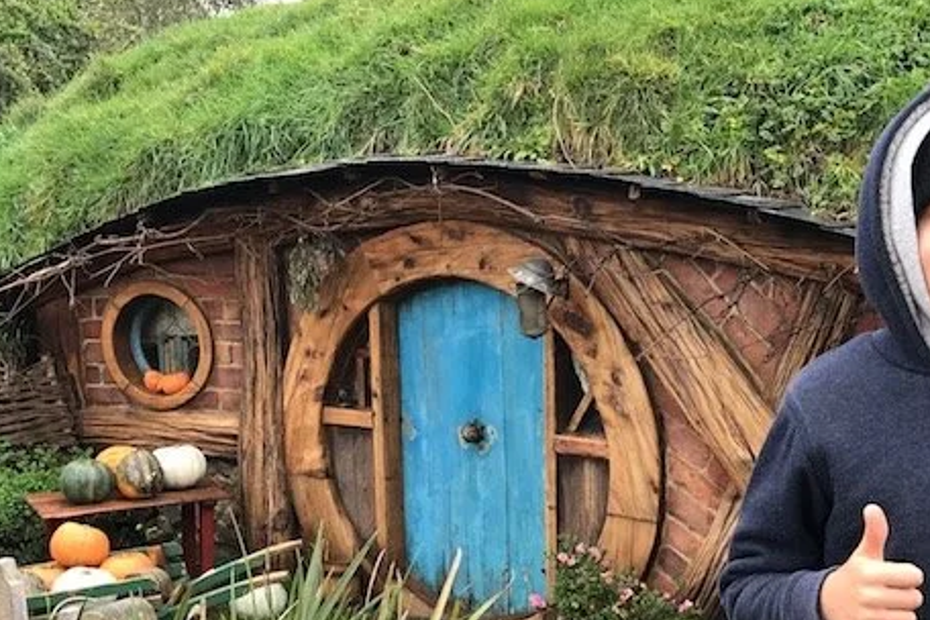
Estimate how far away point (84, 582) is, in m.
6.463
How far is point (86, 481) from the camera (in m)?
7.129
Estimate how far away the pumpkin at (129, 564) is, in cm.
692.6
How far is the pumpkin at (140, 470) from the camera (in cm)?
715.6
